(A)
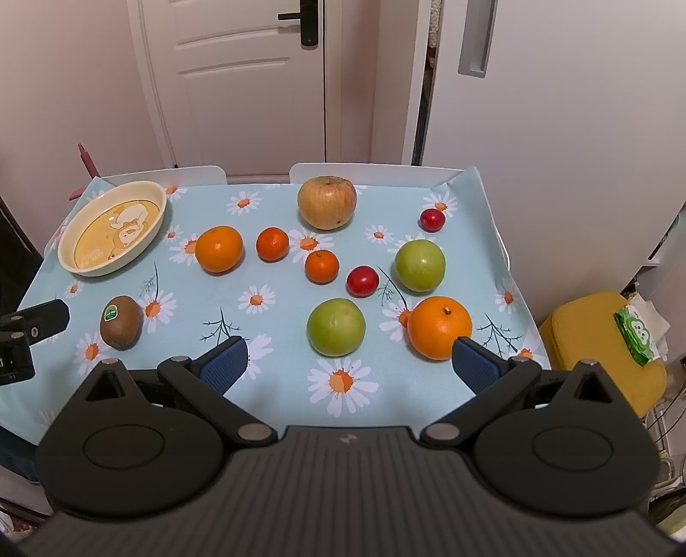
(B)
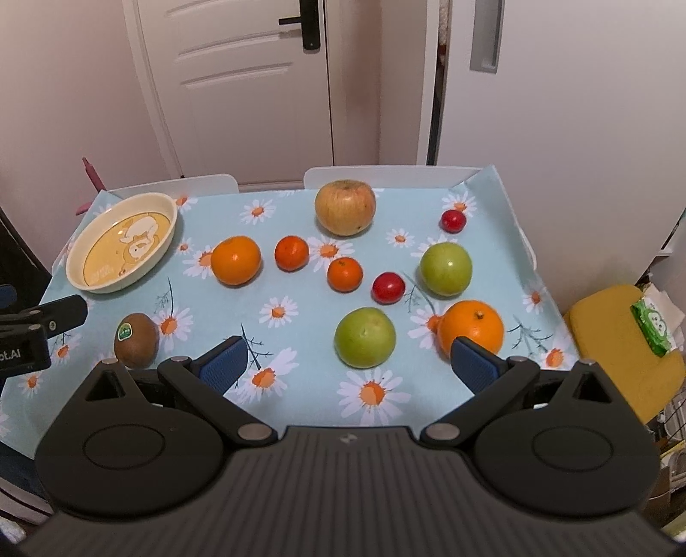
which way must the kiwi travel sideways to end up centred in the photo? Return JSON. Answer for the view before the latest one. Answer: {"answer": "right"}
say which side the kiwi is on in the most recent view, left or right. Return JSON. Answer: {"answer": "left"}
